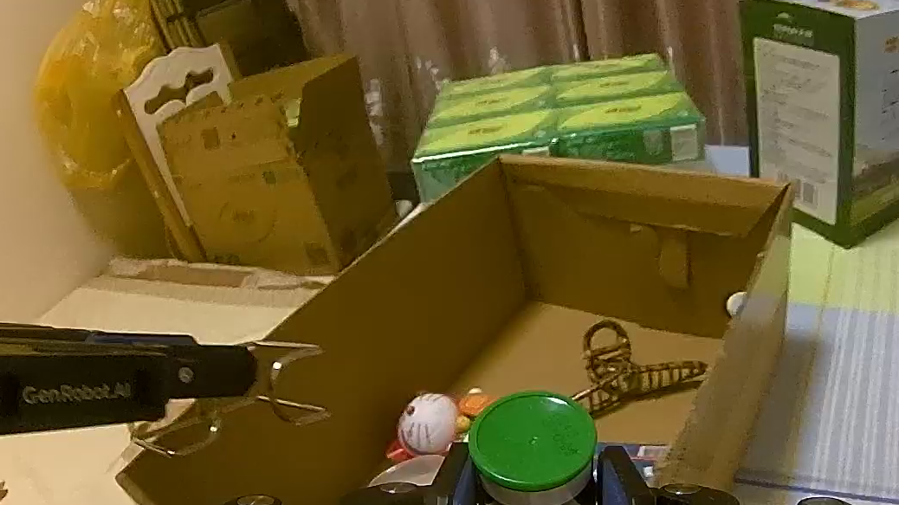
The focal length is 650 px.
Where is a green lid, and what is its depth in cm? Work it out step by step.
Location: (531, 439)
Edges: (468, 441), (596, 441)
Apparent span = 596 − 468 = 128 px
True span ≈ 2.7 cm
Depth = focal length × true span ÷ apparent span = 650 × 2.7 ÷ 128 = 13.7 cm
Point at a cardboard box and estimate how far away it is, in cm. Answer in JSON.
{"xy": [868, 72], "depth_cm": 42.9}
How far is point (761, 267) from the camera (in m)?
0.292
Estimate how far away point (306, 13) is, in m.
1.759
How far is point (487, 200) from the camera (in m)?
0.455
